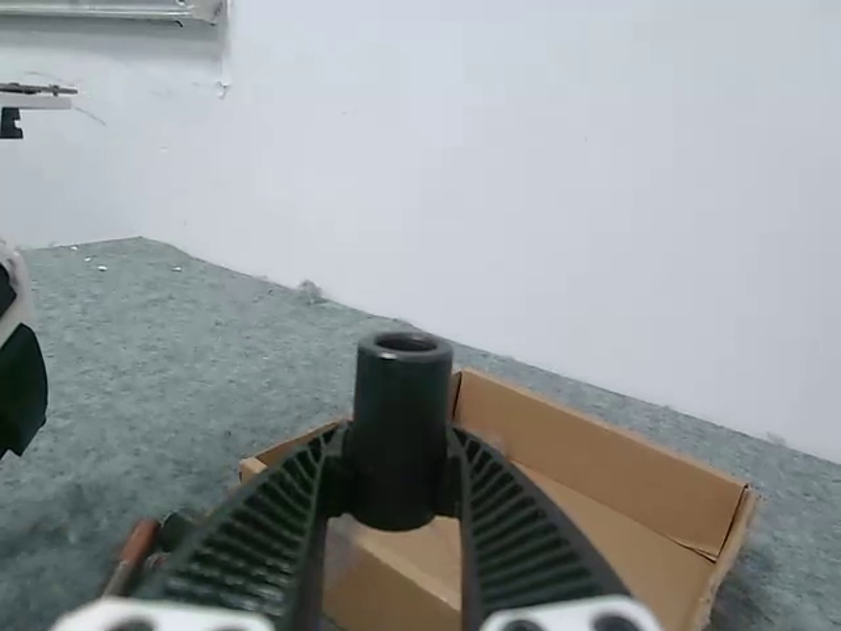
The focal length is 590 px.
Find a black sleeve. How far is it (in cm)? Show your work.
Location: (404, 393)
Opposite edges: (384, 530), (410, 331)
Size in the image = √((410 − 384)² + (530 − 331)²) = 201 px
Physical size ≈ 3.7 cm
Distance from the camera = focal length × physical size / size in the image = 590 × 3.7 / 201 = 10.9 cm
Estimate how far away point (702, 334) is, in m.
0.436
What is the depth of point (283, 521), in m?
0.090
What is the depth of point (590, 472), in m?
0.315
